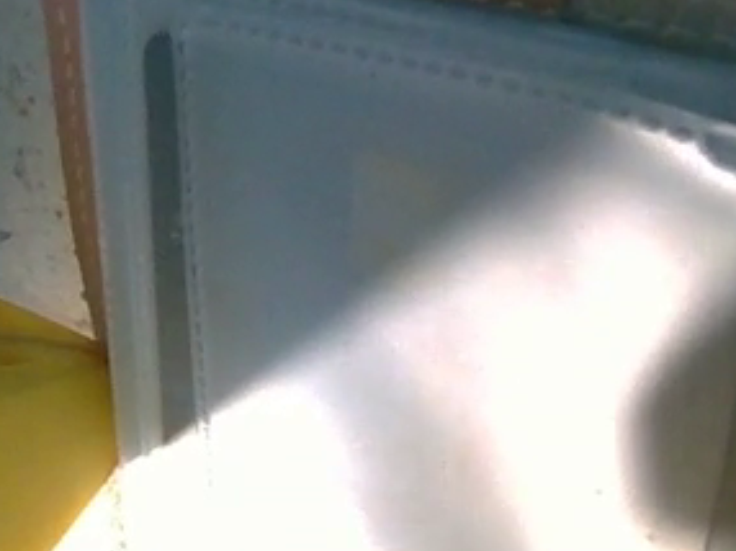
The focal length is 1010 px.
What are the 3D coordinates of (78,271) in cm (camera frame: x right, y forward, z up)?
(-3.8, 13.1, 0.0)

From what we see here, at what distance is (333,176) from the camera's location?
8.7cm

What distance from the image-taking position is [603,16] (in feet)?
0.248

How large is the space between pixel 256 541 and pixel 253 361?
2.4cm

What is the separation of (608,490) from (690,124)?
0.030 m

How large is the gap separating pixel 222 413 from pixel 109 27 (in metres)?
0.041

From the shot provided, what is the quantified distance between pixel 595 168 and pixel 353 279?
2.6cm

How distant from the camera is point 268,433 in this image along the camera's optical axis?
10.5 cm

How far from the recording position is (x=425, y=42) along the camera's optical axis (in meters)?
0.078

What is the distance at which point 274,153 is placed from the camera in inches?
3.57

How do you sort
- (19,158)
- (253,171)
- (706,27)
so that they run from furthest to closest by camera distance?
(19,158) > (253,171) > (706,27)

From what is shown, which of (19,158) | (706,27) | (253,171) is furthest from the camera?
(19,158)

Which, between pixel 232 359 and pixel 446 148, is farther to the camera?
pixel 232 359

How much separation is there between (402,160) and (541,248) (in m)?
0.014

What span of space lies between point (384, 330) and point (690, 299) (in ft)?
0.094

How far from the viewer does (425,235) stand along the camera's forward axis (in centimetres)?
8.3

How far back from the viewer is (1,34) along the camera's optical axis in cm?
12.3

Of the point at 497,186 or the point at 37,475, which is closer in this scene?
the point at 497,186

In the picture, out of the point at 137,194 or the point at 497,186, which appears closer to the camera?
the point at 497,186

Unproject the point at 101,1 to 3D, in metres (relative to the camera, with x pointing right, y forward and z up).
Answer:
(-0.026, 0.099, 0.027)

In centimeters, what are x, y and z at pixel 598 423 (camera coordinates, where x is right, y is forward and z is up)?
(1.8, 7.9, -1.2)

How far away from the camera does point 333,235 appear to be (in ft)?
0.293

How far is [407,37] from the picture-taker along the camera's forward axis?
0.079 metres
